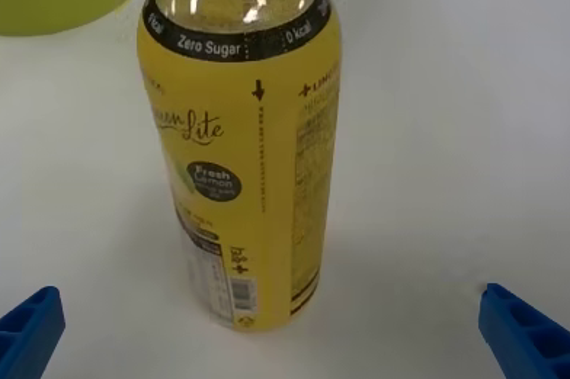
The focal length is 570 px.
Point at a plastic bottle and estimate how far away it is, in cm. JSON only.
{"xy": [240, 64], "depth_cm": 14.9}
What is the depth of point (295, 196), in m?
0.194
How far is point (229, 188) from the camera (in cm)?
18.1
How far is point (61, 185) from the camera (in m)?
0.327
